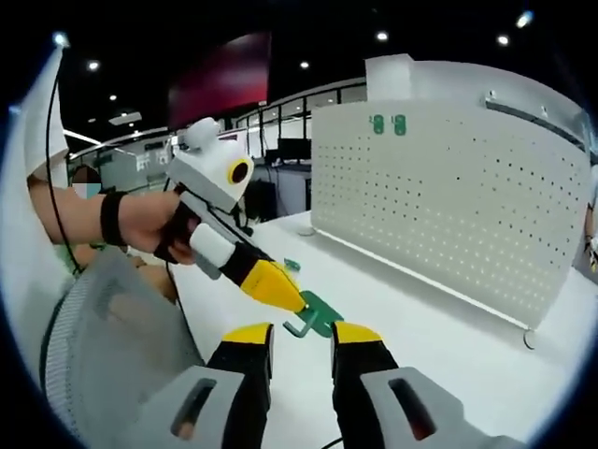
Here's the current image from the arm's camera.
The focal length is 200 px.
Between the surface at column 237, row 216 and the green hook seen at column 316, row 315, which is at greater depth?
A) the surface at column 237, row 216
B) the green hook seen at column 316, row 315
A

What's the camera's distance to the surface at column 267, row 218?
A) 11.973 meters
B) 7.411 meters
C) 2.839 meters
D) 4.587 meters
C

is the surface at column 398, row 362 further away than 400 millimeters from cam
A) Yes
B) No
B

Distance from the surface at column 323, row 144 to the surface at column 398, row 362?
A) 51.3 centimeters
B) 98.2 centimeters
A

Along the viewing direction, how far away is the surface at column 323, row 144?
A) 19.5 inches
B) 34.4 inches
A

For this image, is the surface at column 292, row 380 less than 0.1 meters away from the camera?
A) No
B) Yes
A

